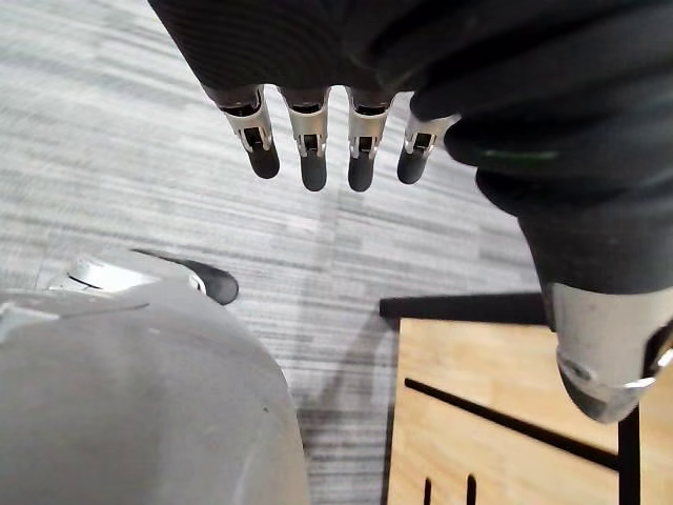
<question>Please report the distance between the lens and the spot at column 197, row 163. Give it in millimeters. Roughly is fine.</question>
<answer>595 mm</answer>
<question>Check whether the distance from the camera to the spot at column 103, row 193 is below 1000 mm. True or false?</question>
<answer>true</answer>
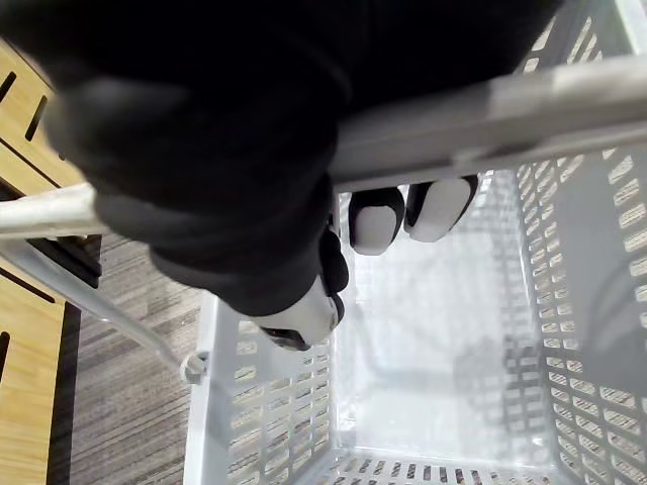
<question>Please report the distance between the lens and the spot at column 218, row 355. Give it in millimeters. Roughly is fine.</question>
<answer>176 mm</answer>
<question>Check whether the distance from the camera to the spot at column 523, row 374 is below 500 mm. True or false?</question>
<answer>true</answer>
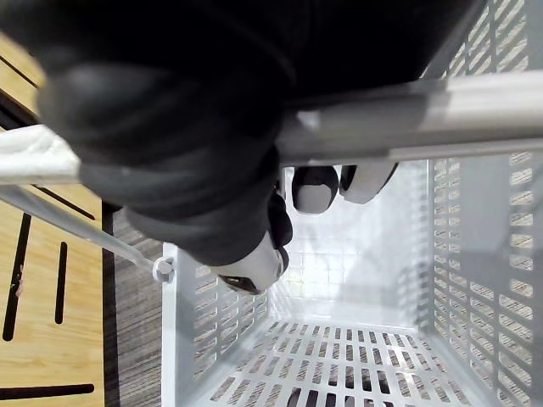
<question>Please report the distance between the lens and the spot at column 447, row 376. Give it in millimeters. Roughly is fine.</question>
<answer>218 mm</answer>
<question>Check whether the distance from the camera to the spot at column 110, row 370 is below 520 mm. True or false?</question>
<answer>false</answer>
